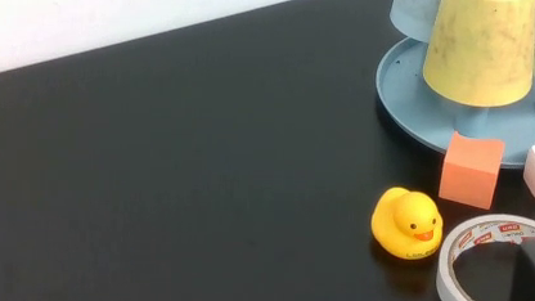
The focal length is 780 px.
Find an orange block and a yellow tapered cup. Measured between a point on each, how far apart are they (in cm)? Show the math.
Orange block: at (472, 164), depth ~ 55.3 cm
Yellow tapered cup: at (477, 64), depth ~ 56.3 cm
Difference across the image ~ 7.1 cm
Depth difference = 56.3 - 55.3 = 1.0 cm
Total distance = sqrt(difference across the image**2 + depth difference**2) = sqrt(7.1**2 + 1.0**2) = 7.2 cm
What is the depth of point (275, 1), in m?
0.775
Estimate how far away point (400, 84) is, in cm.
66.5
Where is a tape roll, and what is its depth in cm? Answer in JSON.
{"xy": [495, 228], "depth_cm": 53.3}
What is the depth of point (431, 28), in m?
0.627
